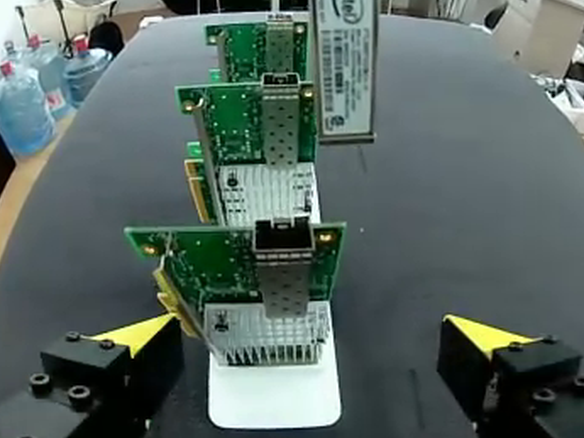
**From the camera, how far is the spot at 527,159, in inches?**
I'd say 13.3 in.

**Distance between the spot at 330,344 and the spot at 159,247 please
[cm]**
About 15.0 cm, straight-line.

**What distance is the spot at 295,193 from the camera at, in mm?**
That's 195 mm.

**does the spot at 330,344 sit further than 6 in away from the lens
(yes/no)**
yes

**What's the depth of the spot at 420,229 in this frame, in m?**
Close to 0.282 m.

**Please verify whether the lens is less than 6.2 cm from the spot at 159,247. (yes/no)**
no

